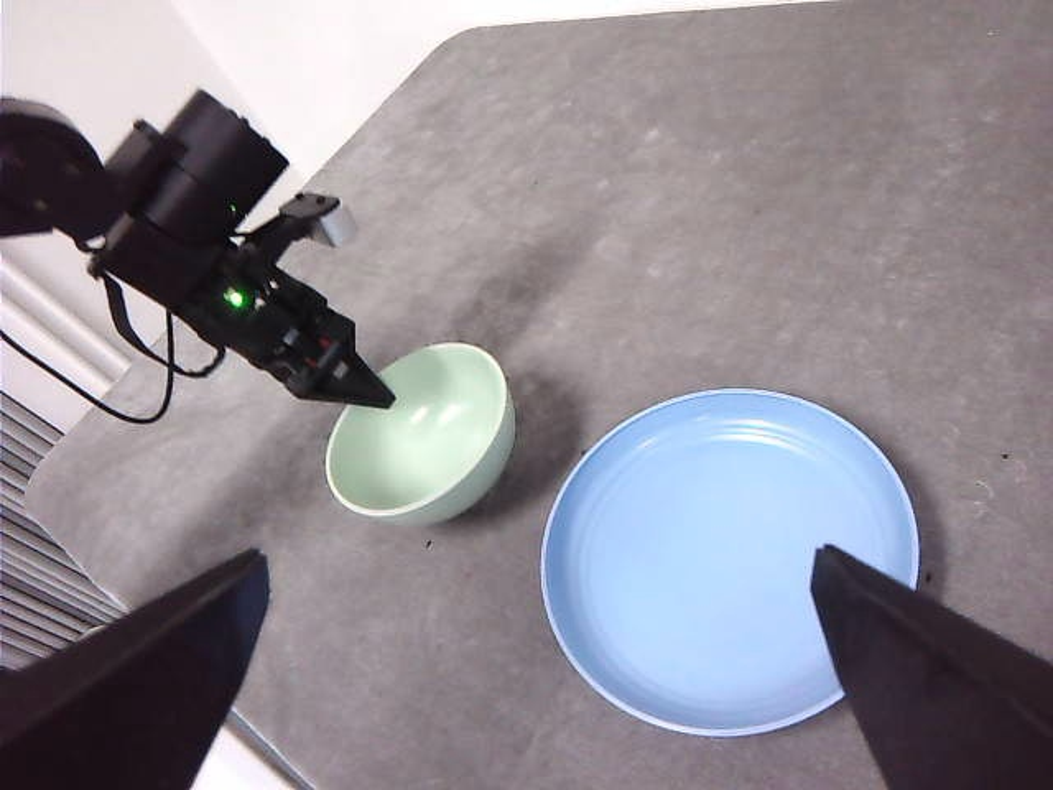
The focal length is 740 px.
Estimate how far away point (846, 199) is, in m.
0.543
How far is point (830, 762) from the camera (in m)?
0.340
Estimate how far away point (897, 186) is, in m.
0.531
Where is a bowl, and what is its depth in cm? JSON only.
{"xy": [422, 432], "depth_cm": 53.4}
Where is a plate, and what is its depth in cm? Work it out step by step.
Position in the image: (732, 560)
Edges: (622, 709), (825, 409)
Span in the image = √((825 − 622)² + (709 − 409)²) = 362 px
True span ≈ 19.7 cm
Distance from the camera = focal length × true span / span in the image = 740 × 19.7 / 362 = 40.3 cm
